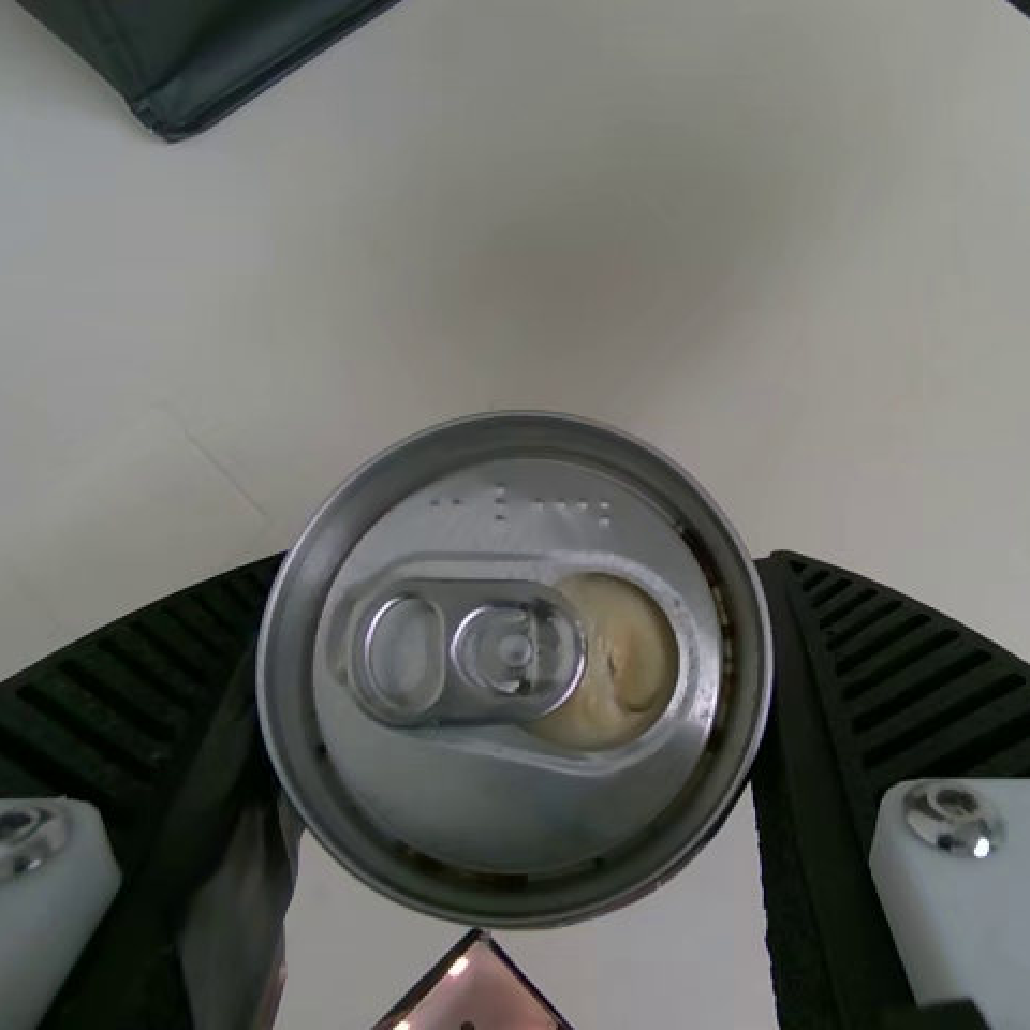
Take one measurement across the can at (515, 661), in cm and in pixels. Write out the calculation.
Real span ≈ 5.7 cm
Opposite edges: (515, 415), (515, 925)
Span in the image = 925 - 415 = 510 px
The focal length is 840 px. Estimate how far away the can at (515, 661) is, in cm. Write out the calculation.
Depth = focal length · real span / span in the image = 840 · 5.7 / 510 = 9.4 cm
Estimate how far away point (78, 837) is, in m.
0.07
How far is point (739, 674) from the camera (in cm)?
9.5
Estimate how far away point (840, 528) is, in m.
0.26
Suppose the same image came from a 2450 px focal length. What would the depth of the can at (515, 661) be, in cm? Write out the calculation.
Depth = focal length · real span / span in the image = 2450 · 5.7 / 510 = 27.4 cm
